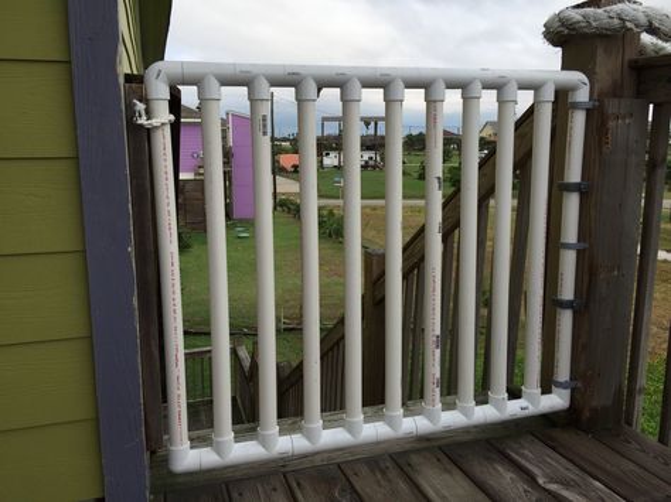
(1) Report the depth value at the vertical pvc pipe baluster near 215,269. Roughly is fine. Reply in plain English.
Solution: It's roughly 2.1 m from the lens.
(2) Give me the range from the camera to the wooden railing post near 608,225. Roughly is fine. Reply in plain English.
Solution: It's about 2.3 m away.
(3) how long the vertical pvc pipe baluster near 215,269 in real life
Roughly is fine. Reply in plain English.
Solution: Roughly 0.9 m at its longest.
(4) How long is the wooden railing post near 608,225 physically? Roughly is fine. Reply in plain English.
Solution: I'd guess 1.0 m.
